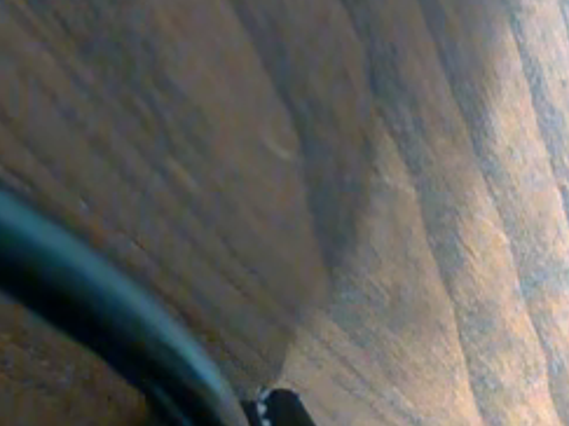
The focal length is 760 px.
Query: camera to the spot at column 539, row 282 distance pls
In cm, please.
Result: Roughly 14.2 centimetres from the viewpoint.
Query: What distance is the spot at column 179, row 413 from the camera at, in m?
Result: About 0.090 metres from the camera.
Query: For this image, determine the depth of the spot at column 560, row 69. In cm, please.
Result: 12.0 centimetres.
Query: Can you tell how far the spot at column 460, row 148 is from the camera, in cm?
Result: About 11.3 centimetres.
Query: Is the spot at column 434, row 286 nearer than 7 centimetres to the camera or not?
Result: no
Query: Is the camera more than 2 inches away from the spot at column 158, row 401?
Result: yes
